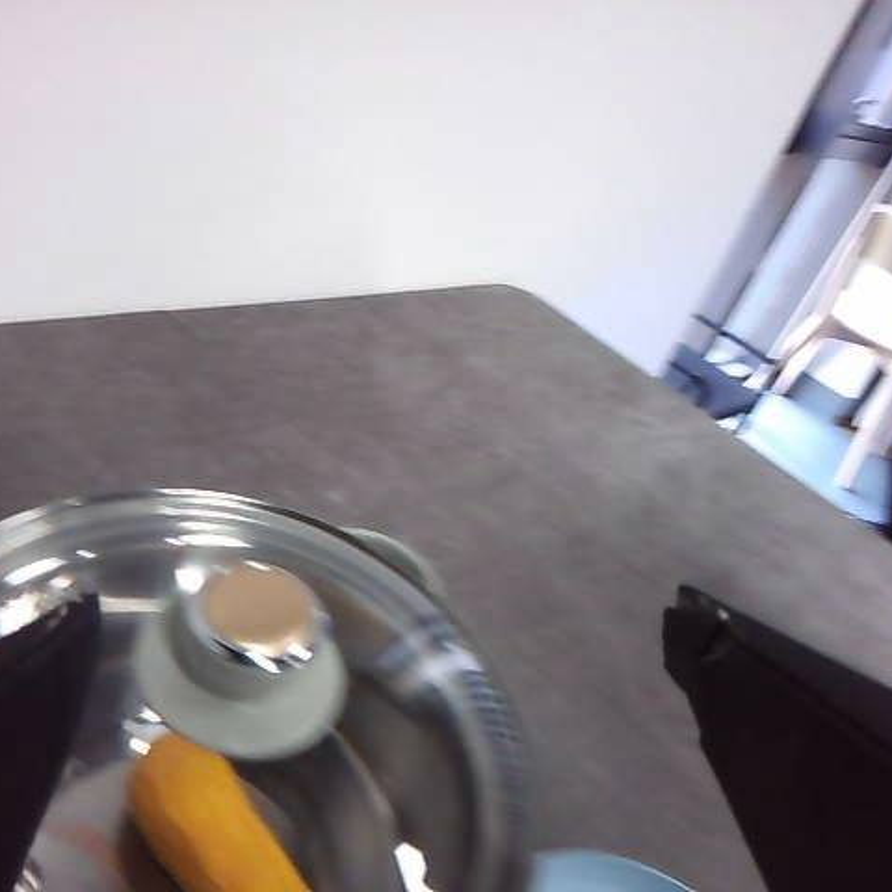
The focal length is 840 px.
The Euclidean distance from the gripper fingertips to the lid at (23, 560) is 25.7cm.
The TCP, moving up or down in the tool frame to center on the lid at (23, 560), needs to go 9.1cm down.
